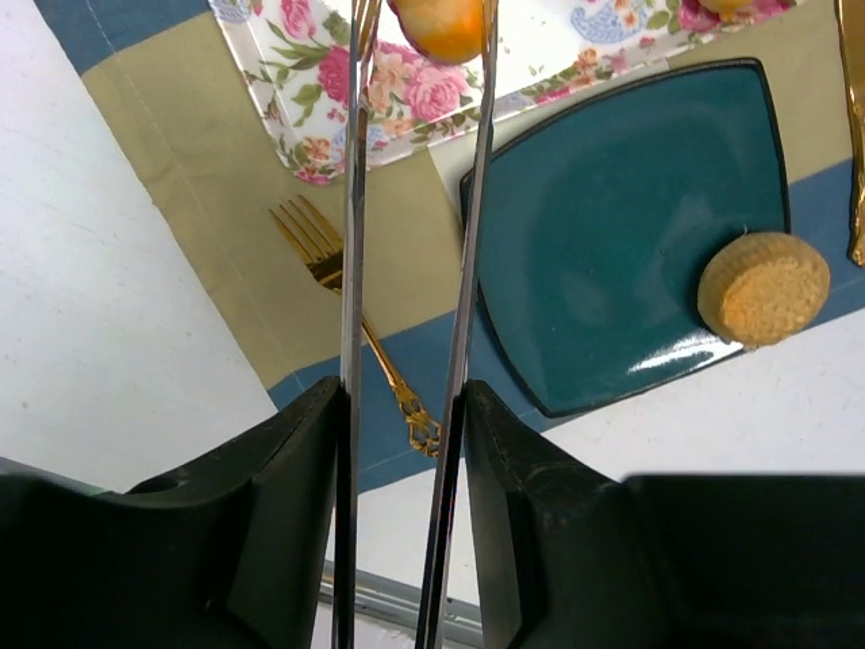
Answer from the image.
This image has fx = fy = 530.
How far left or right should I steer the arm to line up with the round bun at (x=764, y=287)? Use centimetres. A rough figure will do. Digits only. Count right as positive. 19
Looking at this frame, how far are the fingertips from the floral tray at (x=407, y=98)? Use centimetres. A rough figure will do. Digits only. 19
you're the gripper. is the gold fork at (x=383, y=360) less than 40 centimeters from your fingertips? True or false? True
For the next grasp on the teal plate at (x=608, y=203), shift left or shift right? right
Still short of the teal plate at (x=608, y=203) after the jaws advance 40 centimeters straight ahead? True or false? False
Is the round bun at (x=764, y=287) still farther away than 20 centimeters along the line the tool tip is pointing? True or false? False
